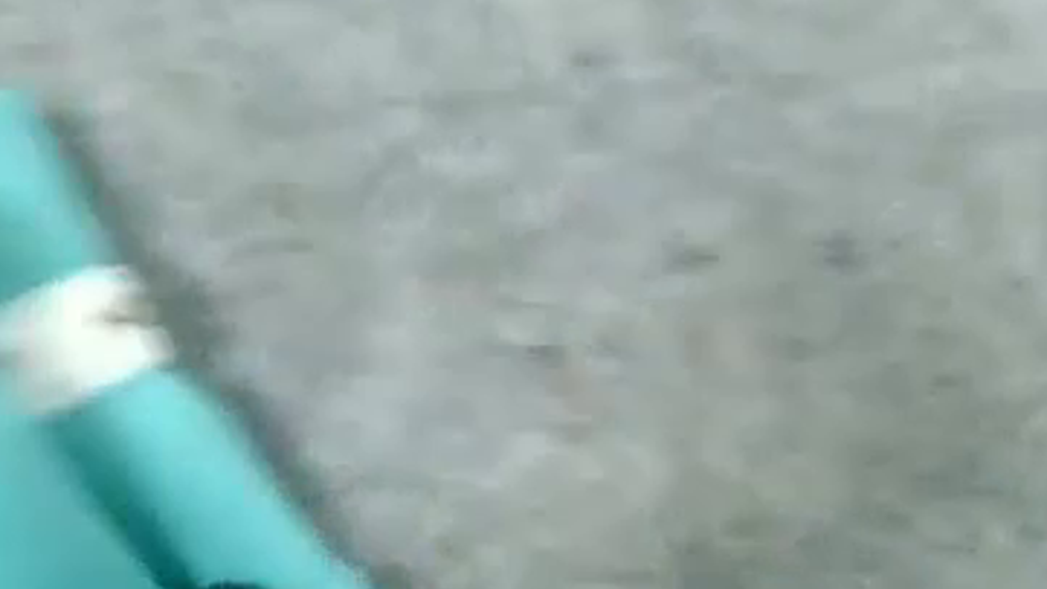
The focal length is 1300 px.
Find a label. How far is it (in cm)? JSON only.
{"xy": [68, 335], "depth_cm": 12.2}
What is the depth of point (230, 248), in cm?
13.1
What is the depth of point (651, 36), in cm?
13.7
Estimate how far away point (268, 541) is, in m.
0.128
